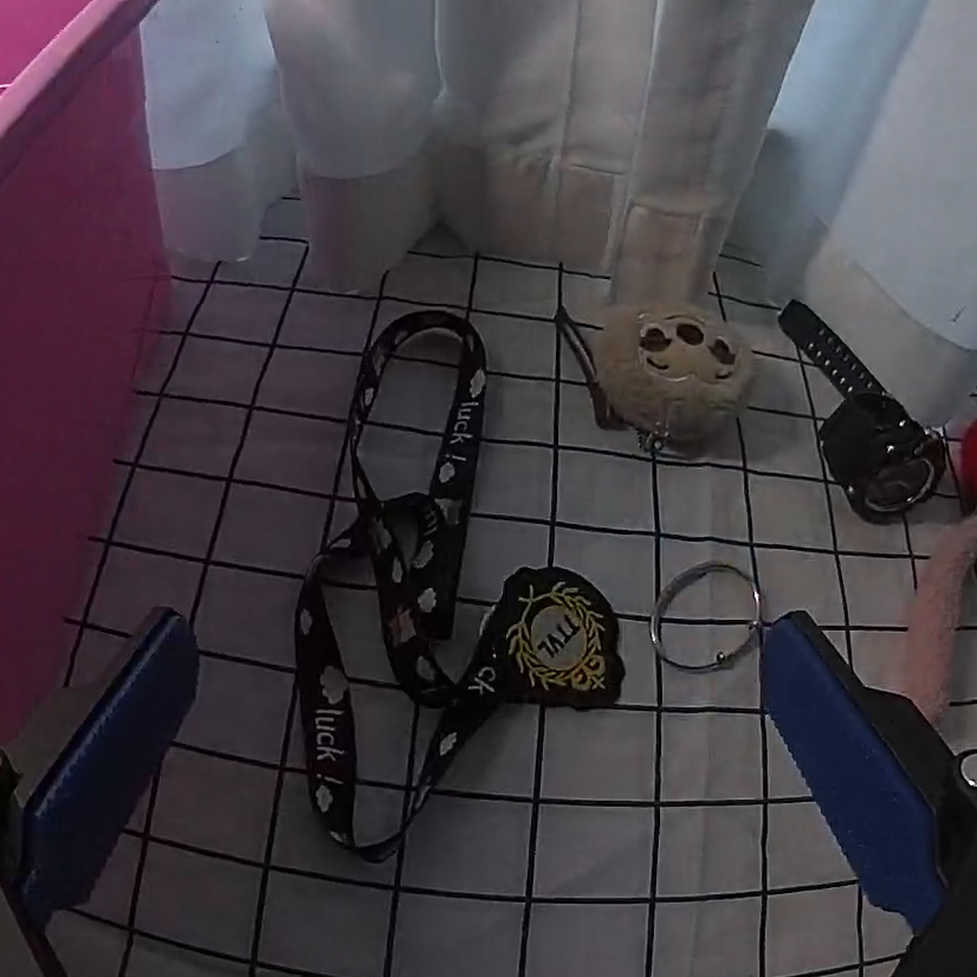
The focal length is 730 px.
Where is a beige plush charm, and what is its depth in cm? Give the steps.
Location: (673, 367)
Edges: (596, 375), (750, 375)
Size in pixels = 750 - 596 = 154 px
True size ~ 7.2 cm
Depth = focal length * true size / size in pixels = 730 * 7.2 / 154 = 34.1 cm
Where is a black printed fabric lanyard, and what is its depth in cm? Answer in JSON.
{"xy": [549, 645], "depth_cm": 26.8}
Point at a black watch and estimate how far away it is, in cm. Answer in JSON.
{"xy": [878, 452], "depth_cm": 29.6}
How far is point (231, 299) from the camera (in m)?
0.367
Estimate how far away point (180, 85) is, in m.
0.292
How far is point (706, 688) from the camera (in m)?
0.269
